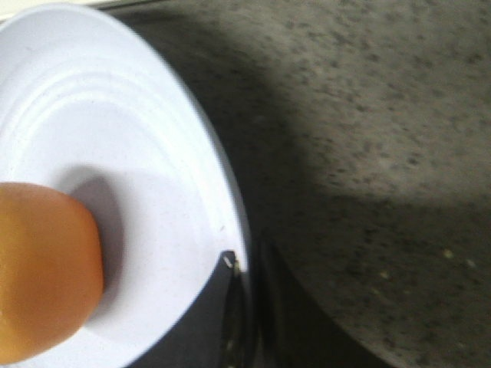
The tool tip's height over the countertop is 3.8 cm.
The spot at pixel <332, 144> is 0.0 cm above the countertop.
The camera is 14.4 cm above the countertop.
